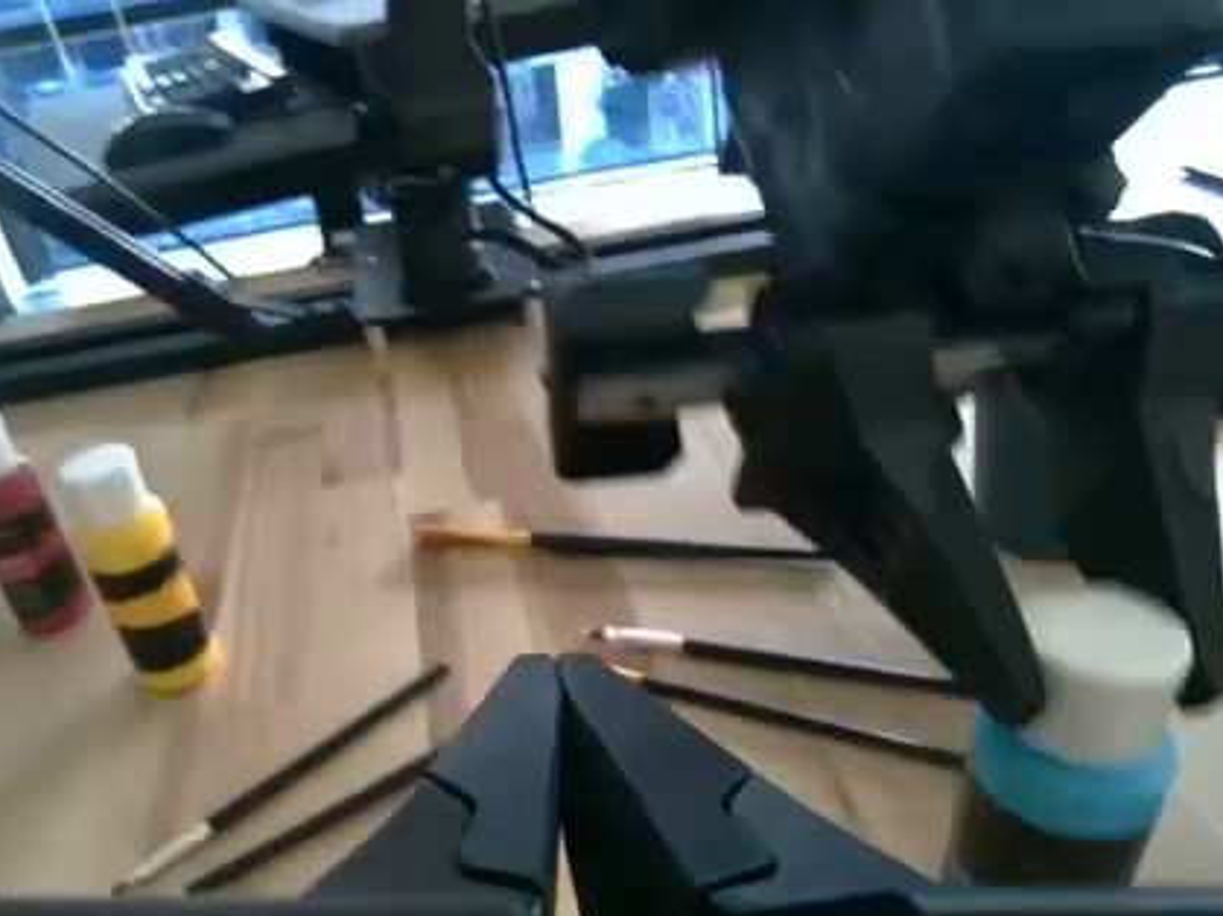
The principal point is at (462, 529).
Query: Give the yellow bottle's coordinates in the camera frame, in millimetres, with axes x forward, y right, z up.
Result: (337, -128, 0)
